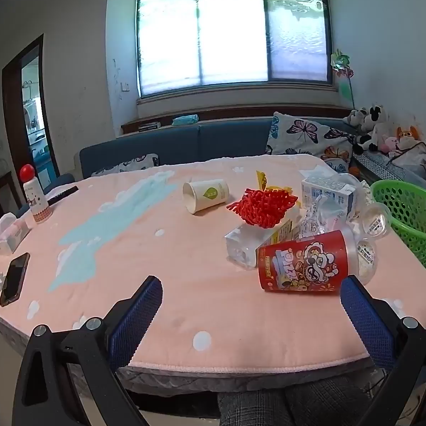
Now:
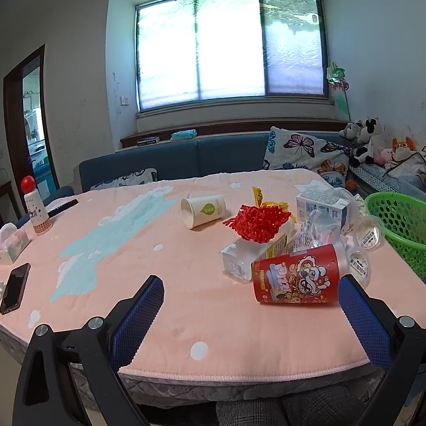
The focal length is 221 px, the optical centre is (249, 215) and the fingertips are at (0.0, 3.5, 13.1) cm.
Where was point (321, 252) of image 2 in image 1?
[329, 238]
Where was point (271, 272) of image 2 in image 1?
[277, 258]
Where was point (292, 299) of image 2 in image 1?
[299, 287]
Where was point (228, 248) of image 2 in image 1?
[232, 233]
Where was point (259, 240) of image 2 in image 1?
[264, 225]
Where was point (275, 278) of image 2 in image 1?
[282, 265]
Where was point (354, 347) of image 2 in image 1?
[357, 341]
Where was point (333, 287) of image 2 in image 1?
[341, 276]
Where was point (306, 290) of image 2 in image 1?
[313, 278]
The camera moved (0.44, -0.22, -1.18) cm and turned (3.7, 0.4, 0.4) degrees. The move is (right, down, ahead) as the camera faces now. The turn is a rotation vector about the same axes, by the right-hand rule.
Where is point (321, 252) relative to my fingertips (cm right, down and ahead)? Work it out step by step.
Same point in image 1: (329, 238)
Lens distortion: small
Corrected for the turn = (329, 238) rotated by (-3.7, -0.4, -0.4) degrees = (328, 252)
Shift in x = 328 − 321 = 7 px, too small to triangulate
Estimated depth ≈ 25.3 cm
Right of the camera ≈ 8.7 cm
Down from the camera ≈ 4.4 cm
From the fingertips = (right, down, depth) − fingertips = (8.7, 4.4, 25.3) − (0.0, 3.5, 13.1) = (8.7, 0.9, 12.2) cm
If I closed now, would that point be between the fingertips? no
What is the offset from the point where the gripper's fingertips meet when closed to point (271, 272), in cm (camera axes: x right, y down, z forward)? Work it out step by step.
Same point in image 1: (277, 258)
Lens distortion: small
Corrected for the turn = (277, 258) rotated by (-3.7, -0.4, -0.4) degrees = (276, 273)
Shift in x = 276 − 271 = 5 px, too small to triangulate
Estimated depth ≈ 25.6 cm
Right of the camera ≈ 2.6 cm
Down from the camera ≈ 6.8 cm
From the fingertips = (right, down, depth) − fingertips = (2.6, 6.8, 25.6) − (0.0, 3.5, 13.1) = (2.6, 3.3, 12.5) cm
If I closed now, would that point be between the fingertips? no
